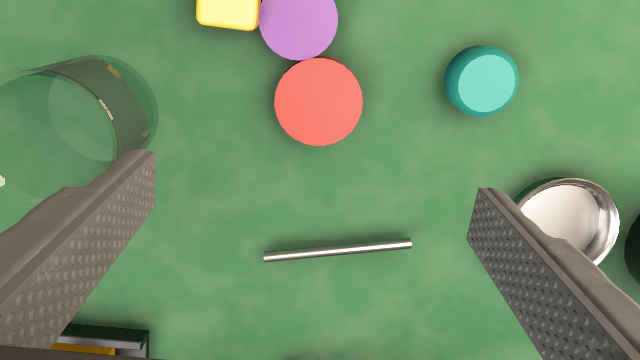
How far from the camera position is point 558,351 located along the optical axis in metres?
0.137

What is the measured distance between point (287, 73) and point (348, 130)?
66mm

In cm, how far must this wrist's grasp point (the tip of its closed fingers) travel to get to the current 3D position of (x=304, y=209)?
24.7

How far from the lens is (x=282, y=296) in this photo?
48.3 centimetres

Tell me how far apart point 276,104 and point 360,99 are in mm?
66

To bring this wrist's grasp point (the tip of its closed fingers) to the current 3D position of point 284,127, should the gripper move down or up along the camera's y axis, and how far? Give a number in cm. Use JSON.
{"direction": "up", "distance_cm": 4.9}

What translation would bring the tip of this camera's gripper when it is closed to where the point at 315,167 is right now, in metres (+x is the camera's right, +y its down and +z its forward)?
(-0.002, -0.018, 0.233)

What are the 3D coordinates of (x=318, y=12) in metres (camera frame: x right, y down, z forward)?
(-0.001, -0.126, 0.384)

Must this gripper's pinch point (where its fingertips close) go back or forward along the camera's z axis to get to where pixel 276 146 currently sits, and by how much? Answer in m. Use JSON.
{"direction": "forward", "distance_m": 0.226}

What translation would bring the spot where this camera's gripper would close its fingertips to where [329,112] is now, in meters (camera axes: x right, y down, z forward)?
(0.009, -0.061, 0.199)

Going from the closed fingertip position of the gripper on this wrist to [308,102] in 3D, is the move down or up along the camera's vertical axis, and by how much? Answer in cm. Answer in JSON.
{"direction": "up", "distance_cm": 6.8}

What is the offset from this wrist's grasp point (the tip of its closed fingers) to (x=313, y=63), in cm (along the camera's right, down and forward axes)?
(-0.4, -9.7, 18.6)

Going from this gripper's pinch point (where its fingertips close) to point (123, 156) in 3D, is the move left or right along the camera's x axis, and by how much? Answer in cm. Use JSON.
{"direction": "left", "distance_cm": 7.1}

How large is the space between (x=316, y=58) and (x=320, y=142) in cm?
6.7

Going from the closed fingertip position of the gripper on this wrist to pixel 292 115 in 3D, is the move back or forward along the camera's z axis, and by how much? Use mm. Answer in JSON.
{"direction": "forward", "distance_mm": 199}

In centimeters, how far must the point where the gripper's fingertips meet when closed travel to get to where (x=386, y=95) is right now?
23.3

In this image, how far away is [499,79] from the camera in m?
0.393

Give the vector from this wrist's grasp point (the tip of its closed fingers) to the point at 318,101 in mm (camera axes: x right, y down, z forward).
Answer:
(0, -69, 196)

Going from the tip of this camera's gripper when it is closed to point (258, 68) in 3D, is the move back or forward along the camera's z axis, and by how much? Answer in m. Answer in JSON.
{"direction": "forward", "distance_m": 0.204}

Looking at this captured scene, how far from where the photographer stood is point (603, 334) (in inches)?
4.65
